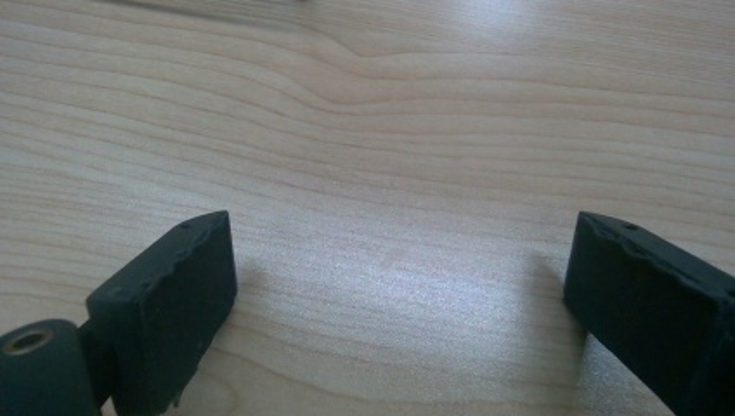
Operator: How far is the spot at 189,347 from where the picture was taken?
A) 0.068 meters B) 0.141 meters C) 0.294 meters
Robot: A
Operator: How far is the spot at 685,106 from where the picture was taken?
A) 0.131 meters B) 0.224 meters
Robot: A
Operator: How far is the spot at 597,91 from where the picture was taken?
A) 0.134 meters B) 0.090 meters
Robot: A
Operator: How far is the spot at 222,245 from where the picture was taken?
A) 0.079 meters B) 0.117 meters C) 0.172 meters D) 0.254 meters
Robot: A
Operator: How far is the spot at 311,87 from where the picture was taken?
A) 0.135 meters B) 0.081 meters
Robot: A
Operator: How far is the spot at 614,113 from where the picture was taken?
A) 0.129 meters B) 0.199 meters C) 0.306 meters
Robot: A
